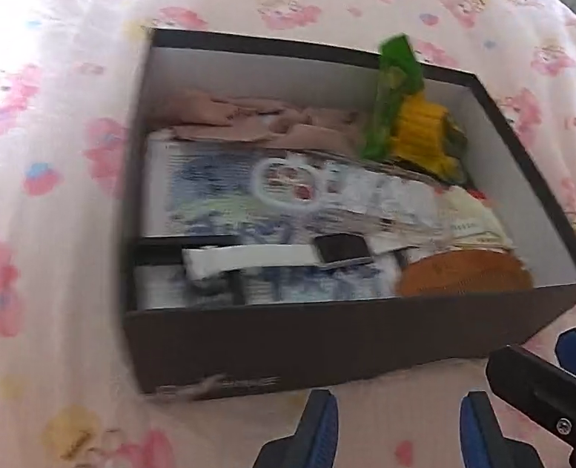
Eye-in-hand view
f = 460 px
(1) How far apart are the spot at (495, 221) and the spot at (486, 302) in real space, point to point, in metres? A rough figure will do.
Solution: 0.14 m.
(2) What distance is the spot at (486, 302) from the camera at, in metres? A rough figure will do.
Solution: 0.24 m.
(3) Quick one: depth of the spot at (448, 150), in metres? A rough figure will do.
Solution: 0.40 m.
(4) How much extra distance from the camera does the spot at (388, 171) have compared with the spot at (311, 307), in metres? A rough figure will do.
Solution: 0.17 m.
(5) Compare the depth of the spot at (69, 166) and the spot at (312, 15). Which is farther?
Solution: The spot at (312, 15).
(6) What's the camera depth reading for the spot at (495, 221), in metres? A rough figure will do.
Solution: 0.35 m.
(7) So how far is the spot at (448, 150) from the spot at (388, 171), in metres? A rough figure will do.
Solution: 0.08 m.
